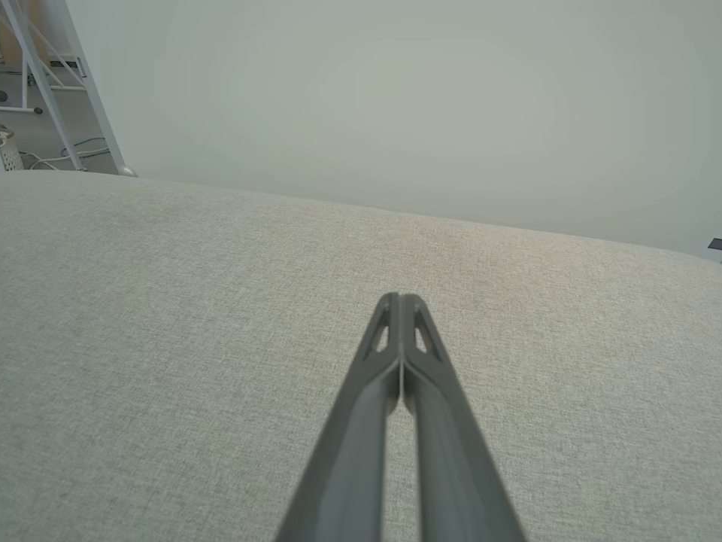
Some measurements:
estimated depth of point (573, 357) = 0.27 metres
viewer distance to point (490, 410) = 0.23 metres
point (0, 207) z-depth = 0.44 metres
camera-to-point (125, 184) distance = 0.50 metres
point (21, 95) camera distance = 2.11 metres
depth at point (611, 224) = 0.59 metres
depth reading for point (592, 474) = 0.20 metres
